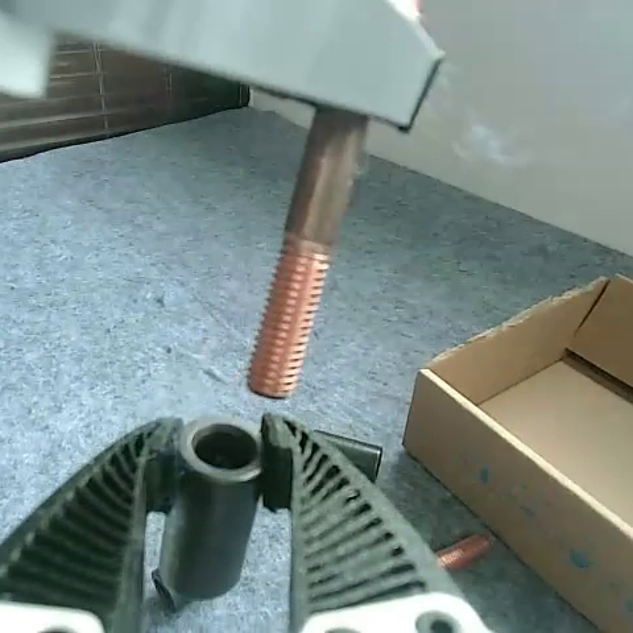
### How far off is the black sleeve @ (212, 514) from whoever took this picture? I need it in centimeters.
About 11.4 cm.

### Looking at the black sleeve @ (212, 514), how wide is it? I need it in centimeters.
About 1.7 cm.

